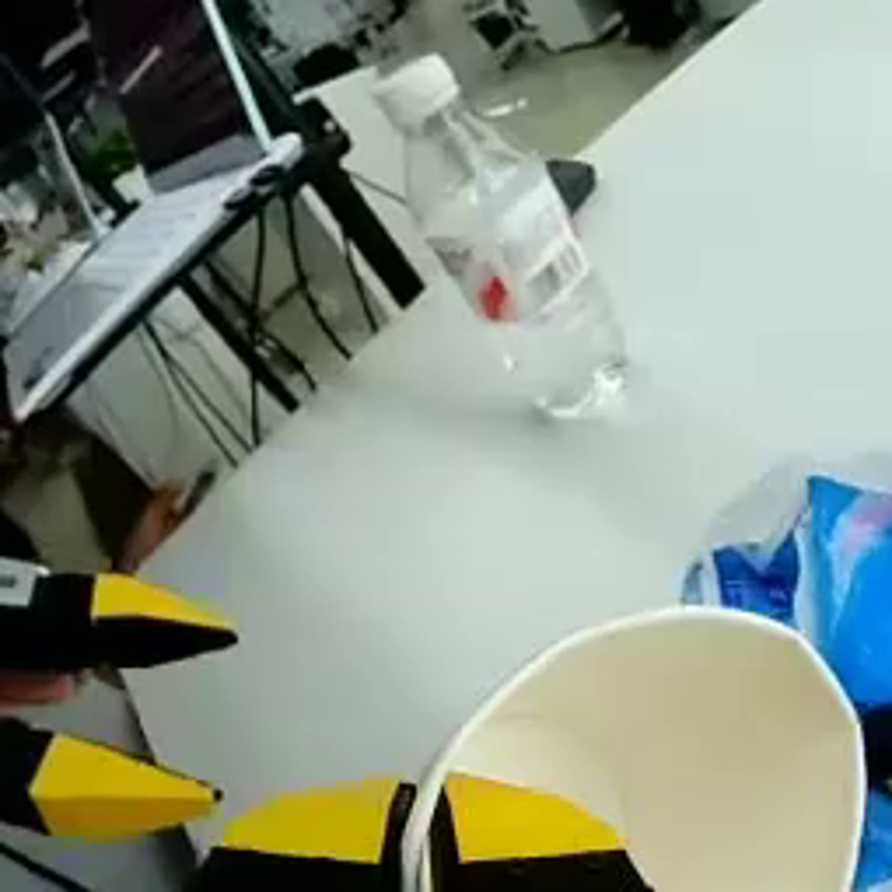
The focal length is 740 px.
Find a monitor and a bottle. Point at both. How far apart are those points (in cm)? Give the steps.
Monitor: at (166, 54), depth: about 50.9 cm
Bottle: at (484, 197), depth: about 28.1 cm
Gap in the image plane: about 29.8 cm
Depth gap = 50.9 - 28.1 = 22.8 cm
Total distance = sqrt(gap in the image plane^2 + depth gap^2) = sqrt(29.8^2 + 22.8^2) = 37.5 cm
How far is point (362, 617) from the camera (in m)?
0.330
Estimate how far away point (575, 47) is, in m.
3.592
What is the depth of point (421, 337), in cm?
49.8
